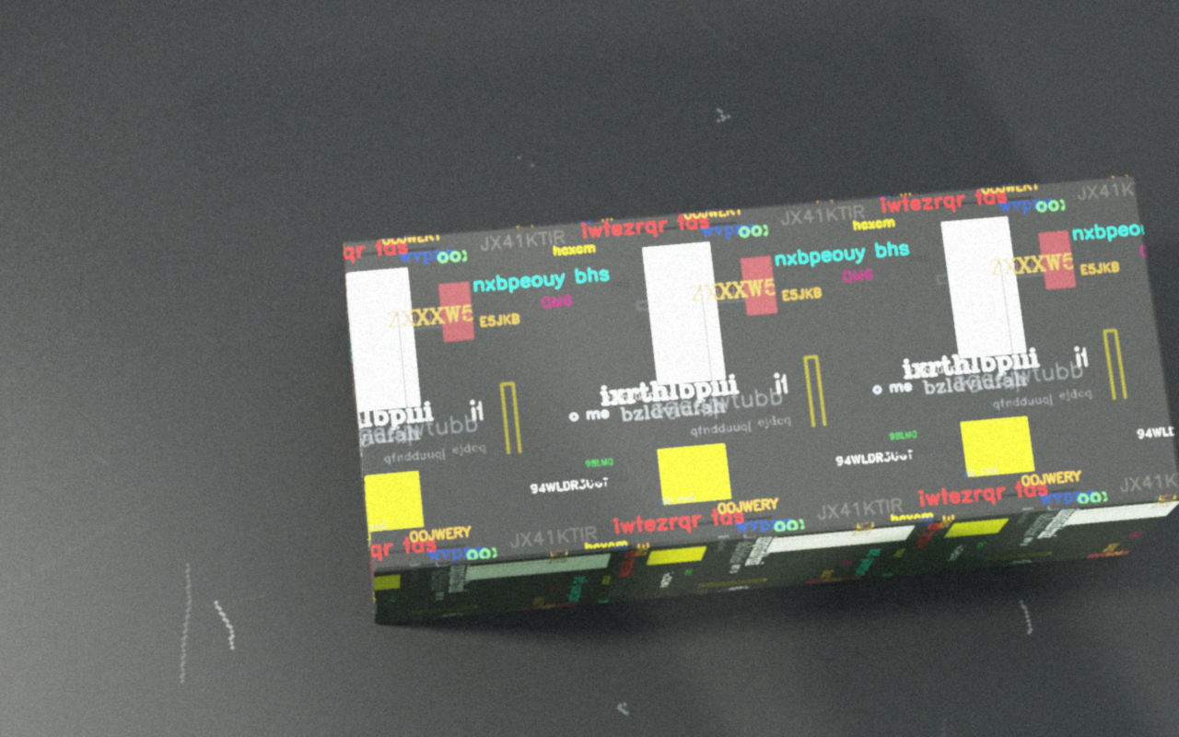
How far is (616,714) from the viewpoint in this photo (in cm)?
84.2

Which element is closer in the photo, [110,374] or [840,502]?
[840,502]

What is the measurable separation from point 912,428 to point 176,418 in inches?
7.20

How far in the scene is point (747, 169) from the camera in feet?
2.88

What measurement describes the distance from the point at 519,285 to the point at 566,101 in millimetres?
94

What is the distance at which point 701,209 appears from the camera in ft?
2.87

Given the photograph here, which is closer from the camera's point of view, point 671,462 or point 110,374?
point 671,462

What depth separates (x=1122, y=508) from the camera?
0.80 metres

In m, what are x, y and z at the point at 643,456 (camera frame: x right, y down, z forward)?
(0.012, 0.020, 0.792)

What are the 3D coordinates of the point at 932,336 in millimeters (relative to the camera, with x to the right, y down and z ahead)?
(78, -7, 803)

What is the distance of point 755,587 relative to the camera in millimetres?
849

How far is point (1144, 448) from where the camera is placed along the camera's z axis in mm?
799

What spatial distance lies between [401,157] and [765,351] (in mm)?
125

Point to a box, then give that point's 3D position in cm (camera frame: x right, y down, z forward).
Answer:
[756, 397], at (3.8, 0.7, 79.7)

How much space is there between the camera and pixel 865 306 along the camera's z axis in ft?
2.64

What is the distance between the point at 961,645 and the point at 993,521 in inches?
2.34

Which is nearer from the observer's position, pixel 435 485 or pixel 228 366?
pixel 435 485

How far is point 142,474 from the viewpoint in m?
0.85
